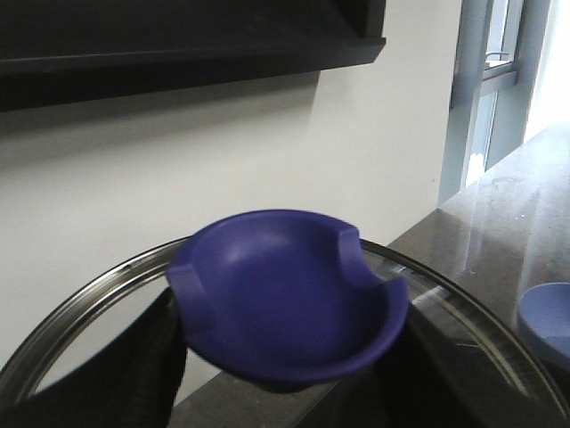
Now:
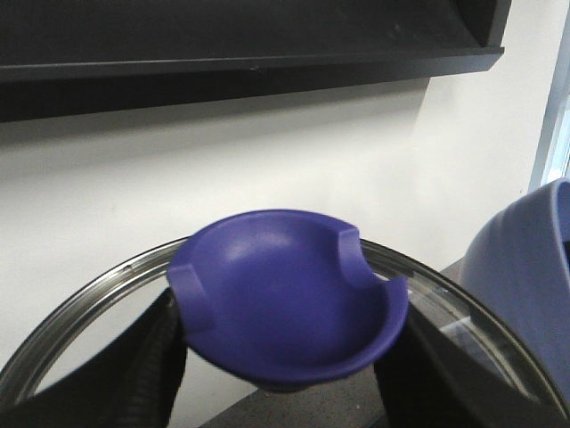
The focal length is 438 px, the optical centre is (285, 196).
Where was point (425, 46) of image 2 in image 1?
[294, 39]
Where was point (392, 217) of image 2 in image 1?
hidden
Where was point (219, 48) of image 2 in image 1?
[5, 47]
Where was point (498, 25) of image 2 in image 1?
[375, 14]
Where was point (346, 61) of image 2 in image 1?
[190, 57]
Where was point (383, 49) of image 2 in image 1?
[241, 43]
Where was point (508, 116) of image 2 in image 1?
[411, 107]
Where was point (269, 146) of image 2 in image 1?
[129, 156]
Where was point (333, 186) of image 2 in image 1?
[219, 193]
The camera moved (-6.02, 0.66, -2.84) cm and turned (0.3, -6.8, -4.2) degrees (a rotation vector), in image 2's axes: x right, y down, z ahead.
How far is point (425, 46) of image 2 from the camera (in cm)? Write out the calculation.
In image 1: (294, 39)
Lens distortion: small
Corrected for the turn = (294, 39) rotated by (-0.3, 6.8, 4.2) degrees = (358, 43)
Parallax in x = 358 − 425 = -67 px
Pixels from centre = 358 − 285 = 73 px
Depth = (focal length × move right − pixels from centre × move ahead) ÷ parallax = (438 × (-6.02) − 73 × (-2.84)) ÷ (-67) = (-2636.76 − (-207.32)) ÷ (-67) = -2429.44 ÷ (-67) = 36.3 cm
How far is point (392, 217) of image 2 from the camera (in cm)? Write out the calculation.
In image 1: hidden, so can't triangulate
Depth ≈ 52.1 cm
